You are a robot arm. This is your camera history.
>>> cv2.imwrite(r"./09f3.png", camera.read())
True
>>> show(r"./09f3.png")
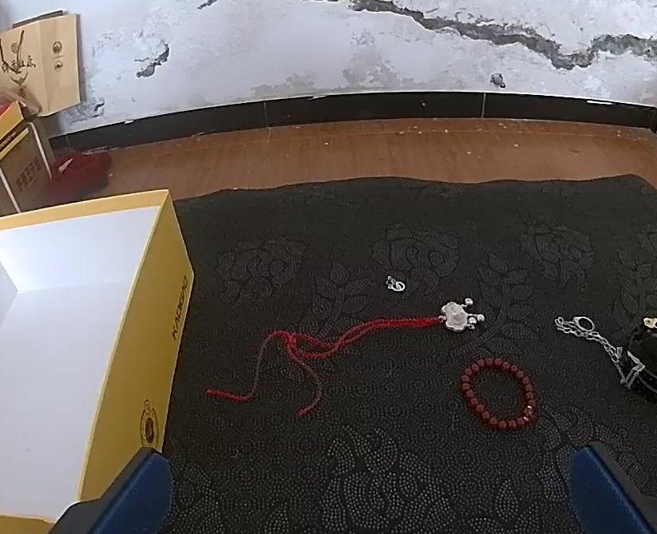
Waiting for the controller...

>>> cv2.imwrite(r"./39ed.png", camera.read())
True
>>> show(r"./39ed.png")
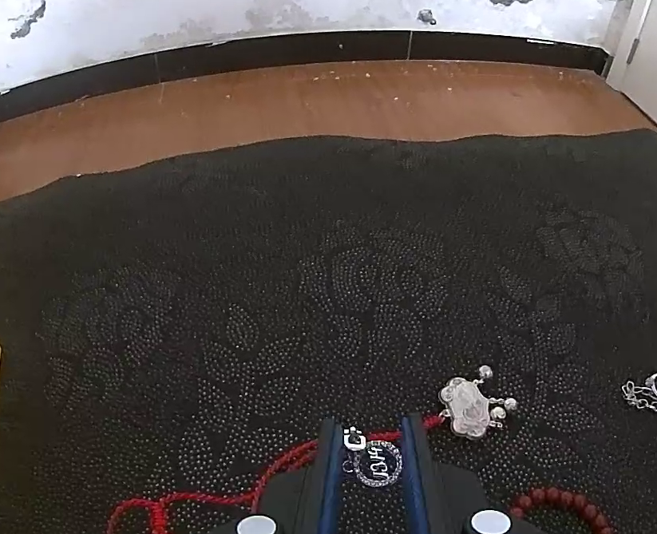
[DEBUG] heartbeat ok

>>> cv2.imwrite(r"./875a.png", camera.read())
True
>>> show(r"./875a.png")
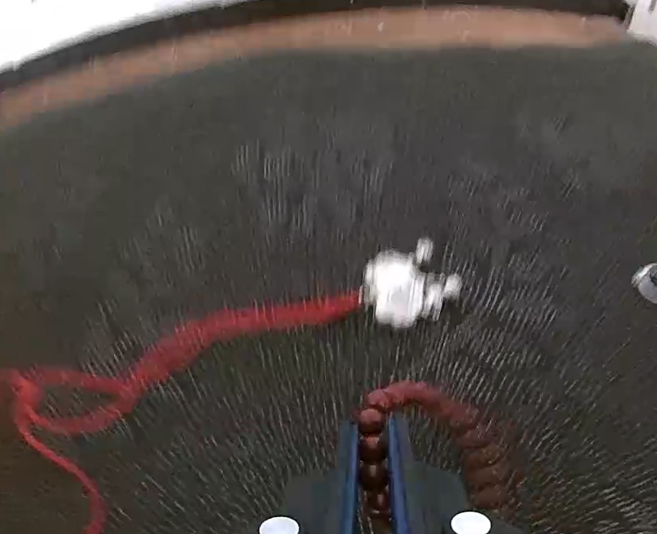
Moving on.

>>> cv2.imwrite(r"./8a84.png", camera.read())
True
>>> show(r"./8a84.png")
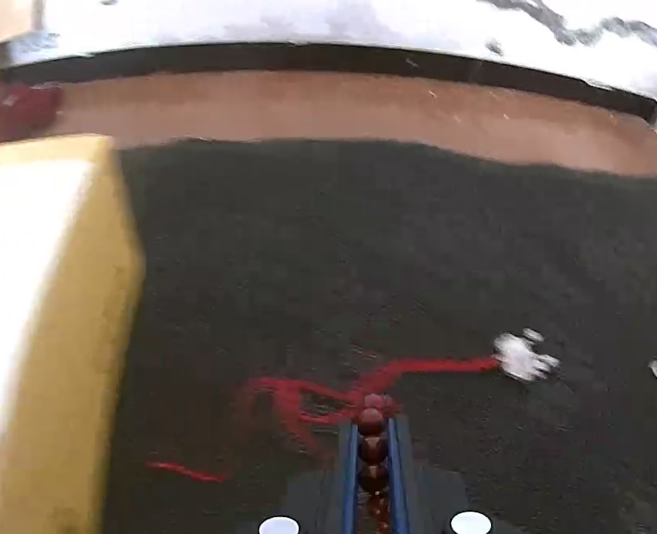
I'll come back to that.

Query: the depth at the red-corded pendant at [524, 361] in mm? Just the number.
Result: 293
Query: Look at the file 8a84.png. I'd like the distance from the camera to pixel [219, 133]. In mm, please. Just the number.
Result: 1236
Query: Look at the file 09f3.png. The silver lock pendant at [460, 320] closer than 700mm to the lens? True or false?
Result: true
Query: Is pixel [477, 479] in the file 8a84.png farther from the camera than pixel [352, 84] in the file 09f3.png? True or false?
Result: false
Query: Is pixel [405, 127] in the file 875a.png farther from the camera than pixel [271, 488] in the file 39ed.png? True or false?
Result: true
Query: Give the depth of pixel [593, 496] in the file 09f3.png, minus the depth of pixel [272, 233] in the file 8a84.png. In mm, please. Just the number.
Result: -272
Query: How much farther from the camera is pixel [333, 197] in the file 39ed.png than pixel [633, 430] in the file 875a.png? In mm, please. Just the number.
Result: 175
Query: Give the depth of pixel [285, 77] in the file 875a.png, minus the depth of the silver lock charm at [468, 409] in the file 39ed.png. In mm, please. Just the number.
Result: 96
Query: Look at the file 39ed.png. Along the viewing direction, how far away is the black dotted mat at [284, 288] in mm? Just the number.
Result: 278
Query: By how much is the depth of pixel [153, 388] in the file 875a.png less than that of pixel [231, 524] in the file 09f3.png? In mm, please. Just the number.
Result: 124
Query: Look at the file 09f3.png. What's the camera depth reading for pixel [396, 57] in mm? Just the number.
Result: 1566
